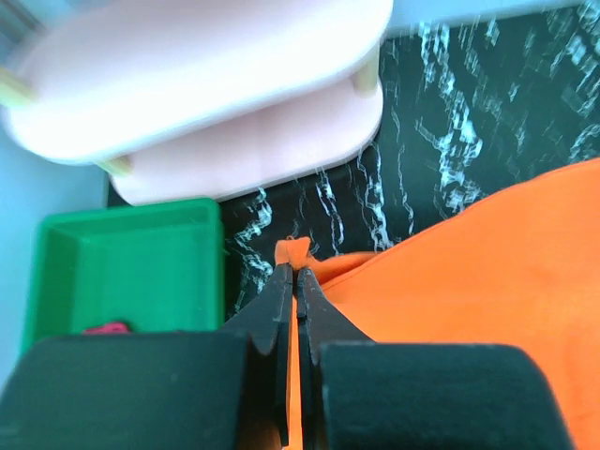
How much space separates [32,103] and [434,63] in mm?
497

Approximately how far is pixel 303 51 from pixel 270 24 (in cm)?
4.6

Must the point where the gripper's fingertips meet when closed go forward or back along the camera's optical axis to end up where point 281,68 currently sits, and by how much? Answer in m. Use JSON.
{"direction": "forward", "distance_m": 0.172}

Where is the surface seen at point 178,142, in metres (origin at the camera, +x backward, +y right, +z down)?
(-0.515, -0.174, -0.121)

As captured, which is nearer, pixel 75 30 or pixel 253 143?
pixel 75 30

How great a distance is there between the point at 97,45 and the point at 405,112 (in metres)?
0.377

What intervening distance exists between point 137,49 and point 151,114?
81mm

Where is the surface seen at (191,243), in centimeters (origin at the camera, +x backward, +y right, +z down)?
(-50.1, -15.0, 2.0)

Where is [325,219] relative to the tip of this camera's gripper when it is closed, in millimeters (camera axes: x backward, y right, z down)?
(-332, 34, -31)

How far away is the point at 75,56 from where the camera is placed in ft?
1.200

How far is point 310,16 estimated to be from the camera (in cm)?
33.2

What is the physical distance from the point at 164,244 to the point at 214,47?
0.907 ft

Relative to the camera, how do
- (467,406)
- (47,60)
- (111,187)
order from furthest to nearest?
1. (111,187)
2. (47,60)
3. (467,406)

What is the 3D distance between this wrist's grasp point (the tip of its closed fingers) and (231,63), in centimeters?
25.7

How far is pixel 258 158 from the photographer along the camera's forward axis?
492 mm

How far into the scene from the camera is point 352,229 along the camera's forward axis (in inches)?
18.58

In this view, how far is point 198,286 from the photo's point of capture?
1.583 ft

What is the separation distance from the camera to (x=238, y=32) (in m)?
0.340

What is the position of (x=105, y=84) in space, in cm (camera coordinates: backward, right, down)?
(-34.9, -18.9, -13.9)

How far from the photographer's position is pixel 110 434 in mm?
29

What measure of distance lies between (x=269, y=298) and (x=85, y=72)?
1.213 ft

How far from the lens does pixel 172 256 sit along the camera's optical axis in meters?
0.501

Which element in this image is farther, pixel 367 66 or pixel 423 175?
pixel 423 175

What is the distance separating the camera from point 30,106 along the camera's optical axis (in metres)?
0.356

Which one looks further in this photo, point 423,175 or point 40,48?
point 423,175

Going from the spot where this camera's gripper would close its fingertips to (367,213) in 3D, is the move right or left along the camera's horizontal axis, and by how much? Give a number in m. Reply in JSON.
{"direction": "right", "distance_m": 0.087}

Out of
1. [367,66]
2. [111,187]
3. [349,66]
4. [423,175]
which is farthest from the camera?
[111,187]
